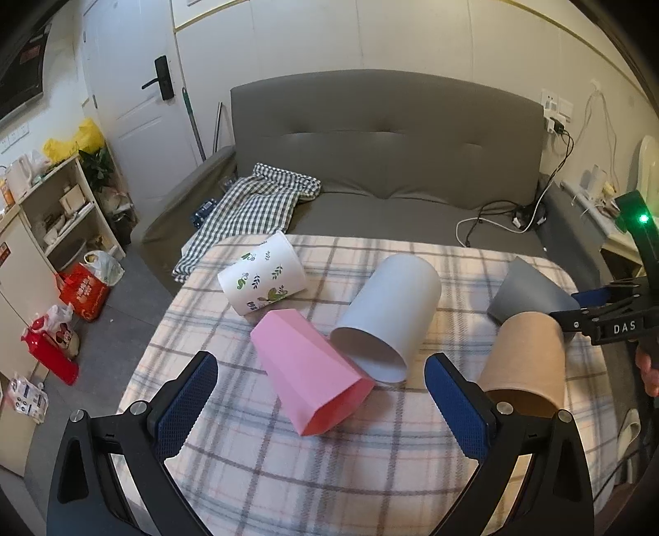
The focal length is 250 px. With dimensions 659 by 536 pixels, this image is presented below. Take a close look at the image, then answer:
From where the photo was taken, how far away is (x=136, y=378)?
21.9 cm

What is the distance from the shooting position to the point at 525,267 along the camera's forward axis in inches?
7.72

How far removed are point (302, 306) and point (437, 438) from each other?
0.19 m

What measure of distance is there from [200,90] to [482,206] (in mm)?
1254

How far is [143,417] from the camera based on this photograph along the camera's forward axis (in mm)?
58

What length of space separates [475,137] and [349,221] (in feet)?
1.71

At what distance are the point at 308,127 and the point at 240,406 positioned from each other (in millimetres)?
858

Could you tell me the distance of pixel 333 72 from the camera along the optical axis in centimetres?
62.3

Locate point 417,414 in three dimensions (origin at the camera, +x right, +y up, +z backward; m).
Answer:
(0.083, -0.112, -0.183)

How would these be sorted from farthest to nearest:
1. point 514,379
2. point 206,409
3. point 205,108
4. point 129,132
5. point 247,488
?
point 129,132, point 205,108, point 206,409, point 247,488, point 514,379

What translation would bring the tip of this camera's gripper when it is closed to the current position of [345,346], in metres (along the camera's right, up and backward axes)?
(0.021, -0.018, -0.073)

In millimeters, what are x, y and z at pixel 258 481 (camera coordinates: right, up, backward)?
(-50, -159, -153)

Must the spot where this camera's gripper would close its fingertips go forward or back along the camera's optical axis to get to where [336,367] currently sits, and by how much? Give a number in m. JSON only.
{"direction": "forward", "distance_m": 0.031}

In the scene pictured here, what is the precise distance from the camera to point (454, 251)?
318 millimetres

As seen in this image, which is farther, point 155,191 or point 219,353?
point 155,191

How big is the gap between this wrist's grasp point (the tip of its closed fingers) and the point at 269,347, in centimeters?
7.1

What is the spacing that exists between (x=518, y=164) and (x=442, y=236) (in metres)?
0.42

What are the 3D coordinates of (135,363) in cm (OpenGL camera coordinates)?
(-76.3, -33.2, -80.3)

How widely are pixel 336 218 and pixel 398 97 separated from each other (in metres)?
0.46

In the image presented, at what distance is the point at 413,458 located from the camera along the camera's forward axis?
15.7 centimetres

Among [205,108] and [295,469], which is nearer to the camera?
[295,469]

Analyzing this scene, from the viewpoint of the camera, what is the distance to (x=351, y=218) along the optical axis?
748mm

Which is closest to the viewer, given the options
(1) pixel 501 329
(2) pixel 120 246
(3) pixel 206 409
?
(1) pixel 501 329

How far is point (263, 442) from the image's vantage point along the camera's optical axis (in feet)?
0.58

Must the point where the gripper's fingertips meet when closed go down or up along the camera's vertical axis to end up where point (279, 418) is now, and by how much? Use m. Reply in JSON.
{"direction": "down", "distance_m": 0.081}

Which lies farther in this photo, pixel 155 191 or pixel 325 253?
pixel 155 191

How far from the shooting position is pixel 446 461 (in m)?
0.15
